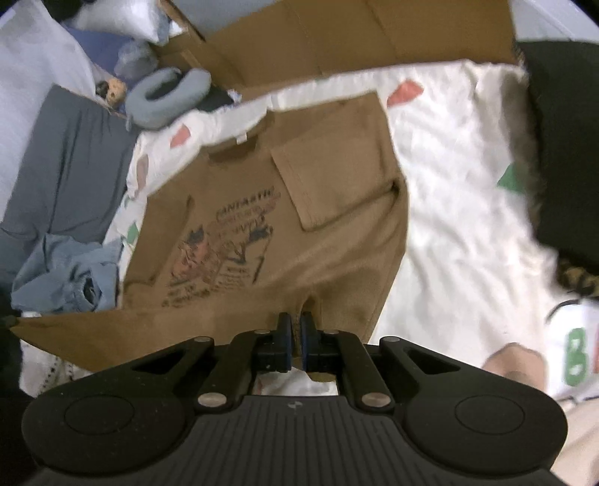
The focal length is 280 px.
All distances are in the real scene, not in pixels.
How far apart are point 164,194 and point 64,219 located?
1.354 feet

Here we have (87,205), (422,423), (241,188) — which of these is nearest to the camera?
(422,423)

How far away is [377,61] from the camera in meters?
0.461

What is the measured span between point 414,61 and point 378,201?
0.365 m

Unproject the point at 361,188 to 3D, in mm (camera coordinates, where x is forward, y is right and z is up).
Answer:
(316, 73, 79)

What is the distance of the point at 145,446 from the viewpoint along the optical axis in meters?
0.035

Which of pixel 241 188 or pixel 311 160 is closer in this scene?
pixel 311 160

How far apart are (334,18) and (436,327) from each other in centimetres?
57.1

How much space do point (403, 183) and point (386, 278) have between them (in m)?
0.109

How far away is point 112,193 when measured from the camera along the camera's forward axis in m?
0.708

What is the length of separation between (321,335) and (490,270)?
0.197 m

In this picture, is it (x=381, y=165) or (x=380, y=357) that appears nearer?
(x=380, y=357)

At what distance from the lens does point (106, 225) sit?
2.355 feet

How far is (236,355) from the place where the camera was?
0.245 ft

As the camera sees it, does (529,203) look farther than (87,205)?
No

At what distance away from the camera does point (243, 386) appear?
2.42 inches

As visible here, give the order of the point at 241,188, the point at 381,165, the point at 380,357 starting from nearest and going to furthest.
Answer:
1. the point at 380,357
2. the point at 381,165
3. the point at 241,188

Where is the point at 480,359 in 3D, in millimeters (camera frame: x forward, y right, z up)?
(179, 148, -86)

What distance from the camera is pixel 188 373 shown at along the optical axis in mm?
64

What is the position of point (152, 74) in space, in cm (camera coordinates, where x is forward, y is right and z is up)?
(72.1, -52.2, 63.8)

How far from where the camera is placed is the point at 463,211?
0.812 feet

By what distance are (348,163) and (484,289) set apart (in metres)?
0.227

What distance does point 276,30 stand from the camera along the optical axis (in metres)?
0.487
